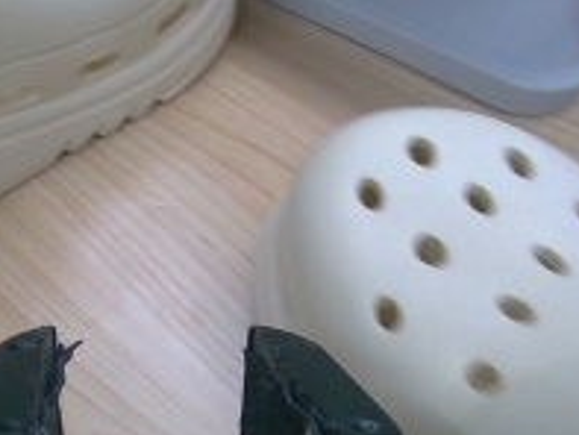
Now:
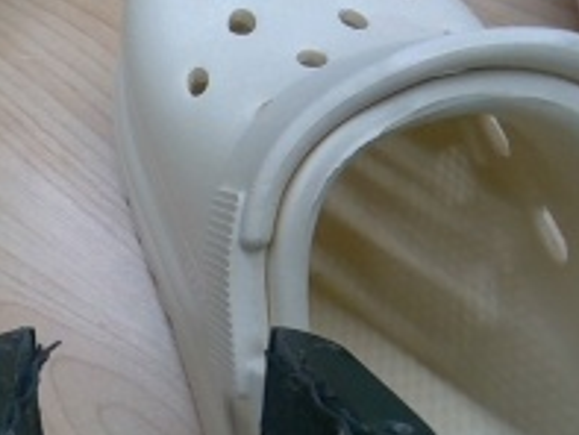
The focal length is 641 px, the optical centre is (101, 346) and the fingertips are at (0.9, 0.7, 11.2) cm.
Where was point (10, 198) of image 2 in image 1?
[140, 353]
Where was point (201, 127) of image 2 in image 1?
[401, 371]
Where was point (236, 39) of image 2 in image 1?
[428, 271]
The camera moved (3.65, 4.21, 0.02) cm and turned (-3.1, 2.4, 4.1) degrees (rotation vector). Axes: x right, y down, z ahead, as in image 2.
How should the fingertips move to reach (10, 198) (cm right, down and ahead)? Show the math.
In image 1: (140, 353)
Lens distortion: small
With the camera's turn undone = (140, 353) rotated by (3.1, -2.4, -4.1) degrees = (112, 316)
Shift in y = 316 - 198 = 118 px
Pixels from centre = 316 - 346 = -30 px
Depth = (focal length * move down - pixels from centre * move ahead) / shift = (641 * 4.21 - (-30) * 0.02) / 118 = (2698.61 - (-0.6)) / 118 = 2699.21 / 118 = 22.9 cm
Right of the camera = (x - centre x) * depth / focal length = (10 - 101) * 22.9 / 641 = -3.3 cm
Down from the camera = (y - centre y) * depth / focal length = (198 - 346) * 22.9 / 641 = -5.3 cm
From the fingertips = (right, down, depth) - fingertips = (-3.3, -5.3, 22.9) - (0.9, 0.7, 11.2) = (-4.2, -6.0, 11.7) cm
Between the fingers? no
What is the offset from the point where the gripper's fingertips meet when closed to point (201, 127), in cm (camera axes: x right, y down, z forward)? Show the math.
In image 1: (401, 371)
Lens distortion: small
With the camera's turn undone = (401, 371) rotated by (3.1, -2.4, -4.1) degrees = (369, 316)
Shift in y = 316 - 127 = 189 px
Pixels from centre = 316 - 346 = -30 px
Depth = (focal length * move down - pixels from centre * move ahead) / shift = (641 * 4.21 - (-30) * 0.02) / 189 = (2698.61 - (-0.6)) / 189 = 2699.21 / 189 = 14.3 cm
Right of the camera = (x - centre x) * depth / focal length = (201 - 101) * 14.3 / 641 = 2.2 cm
Down from the camera = (y - centre y) * depth / focal length = (127 - 346) * 14.3 / 641 = -4.9 cm
From the fingertips = (right, down, depth) - fingertips = (2.2, -4.9, 14.3) - (0.9, 0.7, 11.2) = (1.3, -5.6, 3.1) cm
Between the fingers? no
